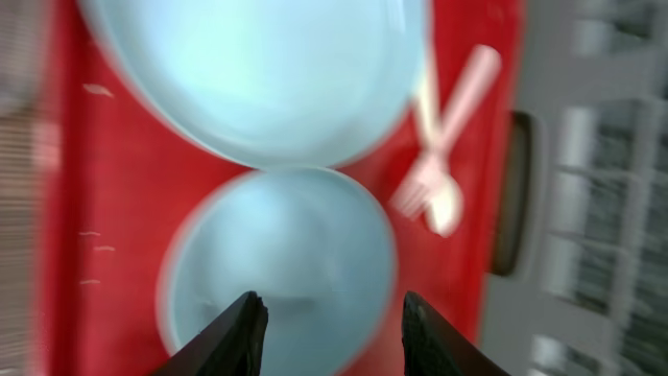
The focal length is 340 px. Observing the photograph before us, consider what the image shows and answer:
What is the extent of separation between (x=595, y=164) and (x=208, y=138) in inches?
10.79

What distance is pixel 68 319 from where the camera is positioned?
6.31 inches

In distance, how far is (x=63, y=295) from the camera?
6.17 inches

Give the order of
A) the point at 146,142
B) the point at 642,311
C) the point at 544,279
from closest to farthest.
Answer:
the point at 146,142 → the point at 642,311 → the point at 544,279

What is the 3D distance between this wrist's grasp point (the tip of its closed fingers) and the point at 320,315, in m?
0.13

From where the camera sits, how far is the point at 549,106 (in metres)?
0.27

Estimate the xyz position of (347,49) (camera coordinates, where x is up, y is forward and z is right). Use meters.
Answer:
(0.089, 0.214, 0.008)

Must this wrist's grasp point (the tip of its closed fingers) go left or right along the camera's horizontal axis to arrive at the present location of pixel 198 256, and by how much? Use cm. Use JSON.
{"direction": "left", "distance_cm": 7.3}

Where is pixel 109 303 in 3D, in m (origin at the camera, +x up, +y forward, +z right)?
(-0.058, 0.170, -0.114)

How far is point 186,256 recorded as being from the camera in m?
0.18

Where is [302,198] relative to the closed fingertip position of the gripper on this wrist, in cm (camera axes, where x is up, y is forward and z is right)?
(2.8, 10.1, -1.8)

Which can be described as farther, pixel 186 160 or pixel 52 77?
pixel 186 160

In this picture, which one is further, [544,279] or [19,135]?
[544,279]

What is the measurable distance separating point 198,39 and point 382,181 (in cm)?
14.5

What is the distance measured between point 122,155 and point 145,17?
67mm

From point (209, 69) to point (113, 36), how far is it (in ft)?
0.14

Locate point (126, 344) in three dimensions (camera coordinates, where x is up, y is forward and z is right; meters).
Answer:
(-0.081, 0.176, -0.109)

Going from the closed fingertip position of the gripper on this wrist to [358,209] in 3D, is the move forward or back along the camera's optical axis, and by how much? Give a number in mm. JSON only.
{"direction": "forward", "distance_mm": 94}

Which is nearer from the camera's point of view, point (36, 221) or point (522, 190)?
point (36, 221)

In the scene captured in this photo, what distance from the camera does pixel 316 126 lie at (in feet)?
0.69

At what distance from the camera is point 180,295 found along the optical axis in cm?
18.2

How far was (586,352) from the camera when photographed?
0.831ft

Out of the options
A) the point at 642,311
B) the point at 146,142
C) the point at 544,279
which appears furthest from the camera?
the point at 544,279

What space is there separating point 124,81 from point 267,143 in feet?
0.25

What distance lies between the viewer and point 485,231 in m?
0.29

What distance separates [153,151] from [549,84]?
11.48 inches

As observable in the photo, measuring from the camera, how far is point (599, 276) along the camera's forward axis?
0.25 m
